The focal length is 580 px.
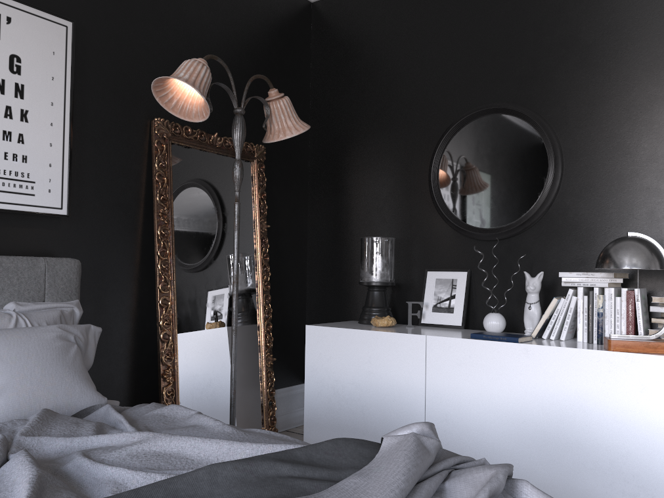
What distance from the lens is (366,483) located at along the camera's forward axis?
4.71 feet

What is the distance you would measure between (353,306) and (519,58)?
2131 mm

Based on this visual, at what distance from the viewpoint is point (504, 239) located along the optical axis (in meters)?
3.86

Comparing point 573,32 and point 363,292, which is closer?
point 573,32

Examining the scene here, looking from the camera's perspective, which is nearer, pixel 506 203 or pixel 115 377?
pixel 115 377

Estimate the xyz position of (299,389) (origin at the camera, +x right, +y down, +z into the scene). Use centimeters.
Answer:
(-26, 115, 474)

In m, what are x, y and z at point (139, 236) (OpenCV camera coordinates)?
(-1.18, -0.08, 3.57)

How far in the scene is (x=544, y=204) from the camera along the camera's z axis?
3667mm

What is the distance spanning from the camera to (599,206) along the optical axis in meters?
3.52

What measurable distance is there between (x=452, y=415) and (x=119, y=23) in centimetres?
302

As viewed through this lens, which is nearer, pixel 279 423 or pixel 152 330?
pixel 152 330

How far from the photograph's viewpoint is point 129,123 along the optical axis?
353 centimetres

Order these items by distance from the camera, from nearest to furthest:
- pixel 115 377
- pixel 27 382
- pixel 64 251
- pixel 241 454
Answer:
1. pixel 241 454
2. pixel 27 382
3. pixel 64 251
4. pixel 115 377

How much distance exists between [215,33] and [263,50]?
0.48 m

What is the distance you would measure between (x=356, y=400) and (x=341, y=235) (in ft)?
4.71

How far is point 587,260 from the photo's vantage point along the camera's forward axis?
140 inches

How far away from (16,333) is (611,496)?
2.82 meters

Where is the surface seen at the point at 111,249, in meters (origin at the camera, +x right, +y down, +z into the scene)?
(-1.29, 0.00, 3.42)

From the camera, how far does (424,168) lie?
424cm

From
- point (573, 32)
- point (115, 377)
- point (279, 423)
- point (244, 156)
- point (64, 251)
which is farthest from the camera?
point (279, 423)

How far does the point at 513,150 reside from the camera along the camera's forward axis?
3.82 m

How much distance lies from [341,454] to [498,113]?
2.88m

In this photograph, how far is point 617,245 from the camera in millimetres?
2859
